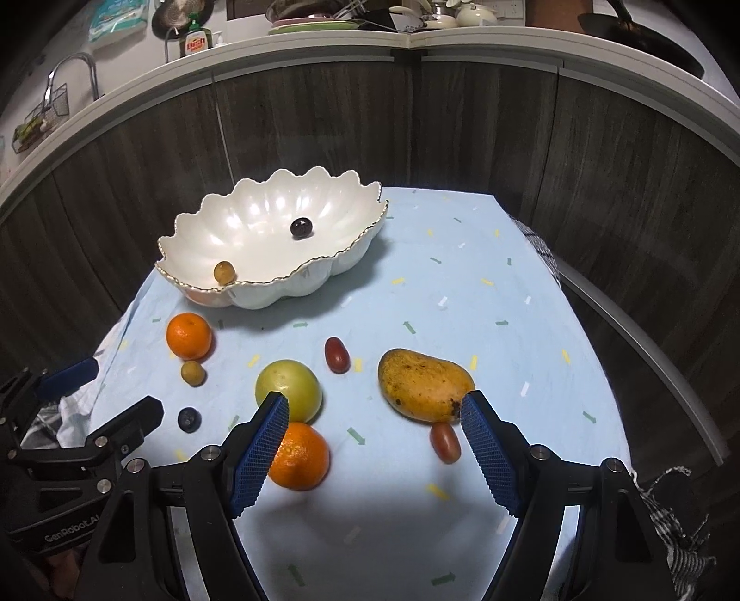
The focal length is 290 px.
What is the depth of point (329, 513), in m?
0.150
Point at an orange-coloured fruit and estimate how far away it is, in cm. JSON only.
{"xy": [299, 466], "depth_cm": 14.8}
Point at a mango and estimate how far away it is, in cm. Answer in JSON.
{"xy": [425, 387], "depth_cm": 18.0}
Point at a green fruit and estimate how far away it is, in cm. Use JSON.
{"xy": [286, 376], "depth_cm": 17.9}
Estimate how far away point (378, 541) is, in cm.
13.7
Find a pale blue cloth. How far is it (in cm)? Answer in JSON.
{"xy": [451, 270], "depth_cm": 31.4}
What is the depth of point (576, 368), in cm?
21.0
